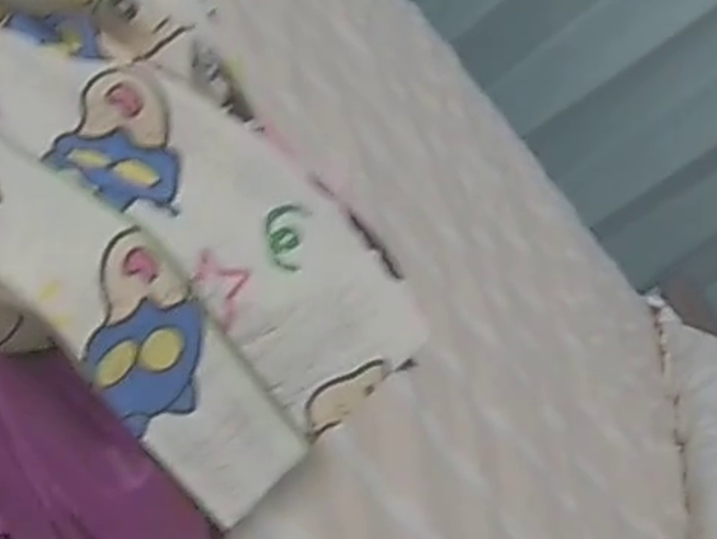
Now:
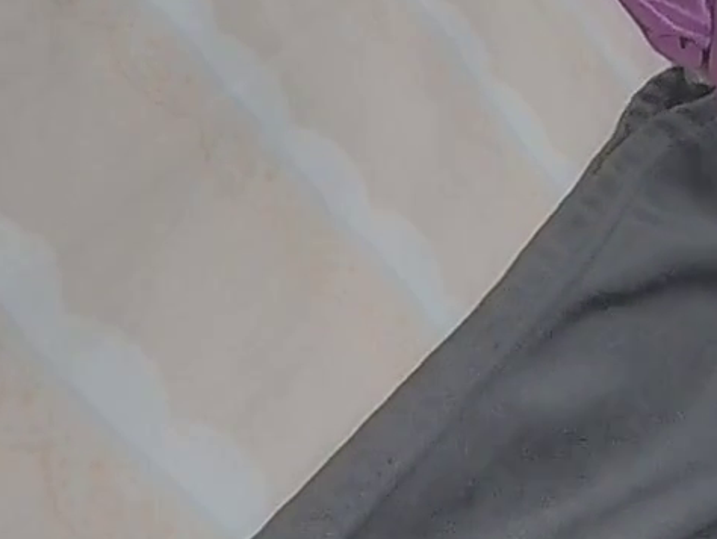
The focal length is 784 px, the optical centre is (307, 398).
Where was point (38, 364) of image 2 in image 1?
out of view
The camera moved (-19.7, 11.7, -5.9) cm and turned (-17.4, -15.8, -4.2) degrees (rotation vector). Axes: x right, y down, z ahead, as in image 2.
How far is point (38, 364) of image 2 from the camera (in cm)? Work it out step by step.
Same point in image 1: out of view, so can't triangulate
Depth ≈ 14.0 cm
